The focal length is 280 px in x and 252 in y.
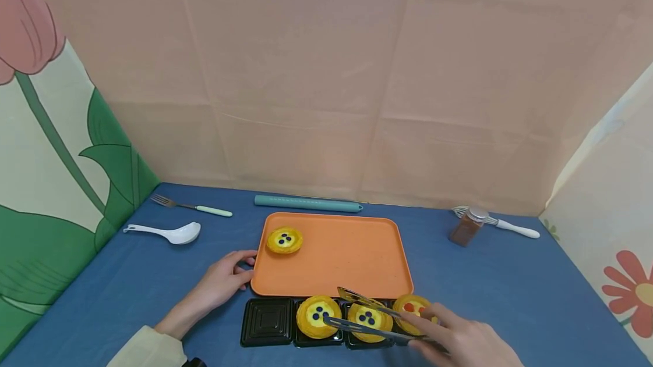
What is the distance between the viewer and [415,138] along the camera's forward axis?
584 millimetres

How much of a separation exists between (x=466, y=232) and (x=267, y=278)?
1.449 feet

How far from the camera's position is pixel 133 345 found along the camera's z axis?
0.342 meters

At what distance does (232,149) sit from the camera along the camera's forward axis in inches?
24.64

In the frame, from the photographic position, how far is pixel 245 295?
49.0 centimetres

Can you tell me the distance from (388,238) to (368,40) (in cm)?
43.7

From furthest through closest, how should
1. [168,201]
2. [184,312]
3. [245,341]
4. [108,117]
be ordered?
[168,201] > [108,117] > [245,341] > [184,312]

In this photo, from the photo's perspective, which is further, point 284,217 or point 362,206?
point 362,206

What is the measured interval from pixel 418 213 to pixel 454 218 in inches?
3.52

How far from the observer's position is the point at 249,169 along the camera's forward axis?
0.671 metres

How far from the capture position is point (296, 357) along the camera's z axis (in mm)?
425

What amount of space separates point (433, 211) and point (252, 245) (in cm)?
47.0

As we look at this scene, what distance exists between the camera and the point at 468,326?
0.323 m

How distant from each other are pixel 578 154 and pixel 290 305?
76.5cm

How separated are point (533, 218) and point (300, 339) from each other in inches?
27.89

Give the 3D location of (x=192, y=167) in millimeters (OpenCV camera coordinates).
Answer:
(-318, -42, 669)

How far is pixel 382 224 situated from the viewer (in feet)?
2.127

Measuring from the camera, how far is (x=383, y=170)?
2.140 ft

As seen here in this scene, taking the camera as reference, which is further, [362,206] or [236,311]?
[362,206]

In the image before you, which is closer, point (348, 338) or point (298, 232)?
point (348, 338)

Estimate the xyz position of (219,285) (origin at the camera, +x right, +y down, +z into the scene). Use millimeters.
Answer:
(-163, 173, 427)

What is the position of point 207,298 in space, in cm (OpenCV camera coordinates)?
(-17.2, 18.6, 40.7)

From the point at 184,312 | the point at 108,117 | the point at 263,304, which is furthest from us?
the point at 108,117
